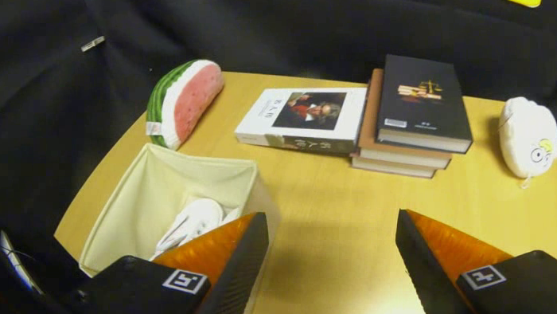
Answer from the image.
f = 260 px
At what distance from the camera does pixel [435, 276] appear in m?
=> The depth is 0.08 metres.
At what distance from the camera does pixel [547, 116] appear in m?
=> The depth is 0.31 metres.
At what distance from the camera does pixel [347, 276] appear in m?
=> The depth is 0.36 metres.
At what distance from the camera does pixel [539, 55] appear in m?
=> The depth is 0.44 metres.
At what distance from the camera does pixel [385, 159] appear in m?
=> The depth is 0.44 metres.
